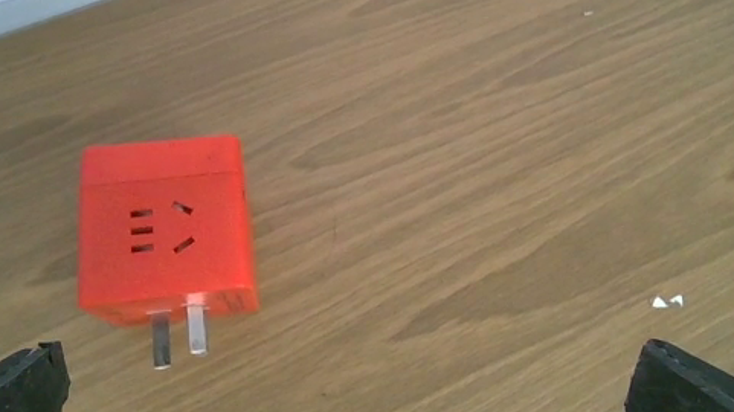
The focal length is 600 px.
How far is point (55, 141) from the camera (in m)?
0.281
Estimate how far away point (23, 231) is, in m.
0.265
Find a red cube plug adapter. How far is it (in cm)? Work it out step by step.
Location: (167, 231)
Opposite edges: (78, 261), (251, 246)
Span in pixels = sqrt((251 - 78)**2 + (261 - 246)**2) = 174 px
Physical span ~ 5.9 cm
Distance from the camera = focal length * physical span / span in pixels = 600 * 5.9 / 174 = 20.3 cm
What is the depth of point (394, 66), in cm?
31.1
